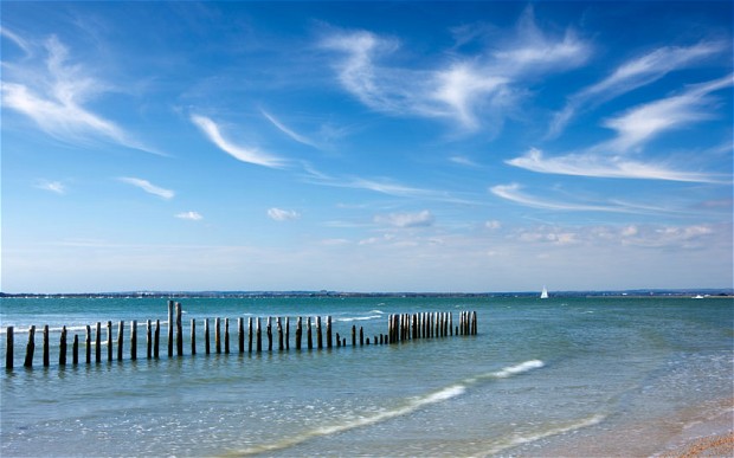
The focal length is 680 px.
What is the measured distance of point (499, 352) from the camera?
3105cm

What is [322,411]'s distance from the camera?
617 inches

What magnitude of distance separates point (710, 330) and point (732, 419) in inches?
1511

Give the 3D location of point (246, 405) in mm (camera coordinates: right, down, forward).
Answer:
(-2956, 4340, 16609)

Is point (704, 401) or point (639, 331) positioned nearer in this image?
point (704, 401)

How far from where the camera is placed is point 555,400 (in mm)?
16906

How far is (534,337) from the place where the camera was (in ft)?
136

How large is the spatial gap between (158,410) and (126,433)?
2.72 metres

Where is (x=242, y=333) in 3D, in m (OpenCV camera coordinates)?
(-5.50, 4.59, 29.75)

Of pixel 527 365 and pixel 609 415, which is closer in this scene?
pixel 609 415

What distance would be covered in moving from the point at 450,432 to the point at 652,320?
60206 mm

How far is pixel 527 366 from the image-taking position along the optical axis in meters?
25.0

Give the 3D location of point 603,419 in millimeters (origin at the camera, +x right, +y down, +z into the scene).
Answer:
(5100, 4116, 14578)

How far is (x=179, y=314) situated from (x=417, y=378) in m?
12.4

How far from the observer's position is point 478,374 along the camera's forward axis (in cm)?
2228

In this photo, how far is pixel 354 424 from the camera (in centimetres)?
1413

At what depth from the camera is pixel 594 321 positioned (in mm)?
66125

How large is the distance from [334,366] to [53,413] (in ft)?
36.8

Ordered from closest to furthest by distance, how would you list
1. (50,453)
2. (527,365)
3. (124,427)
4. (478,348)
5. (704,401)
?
(50,453), (124,427), (704,401), (527,365), (478,348)

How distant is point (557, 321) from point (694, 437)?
55.1m

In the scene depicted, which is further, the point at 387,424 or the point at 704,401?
the point at 704,401

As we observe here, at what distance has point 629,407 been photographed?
16047mm

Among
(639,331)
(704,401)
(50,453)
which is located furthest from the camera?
(639,331)
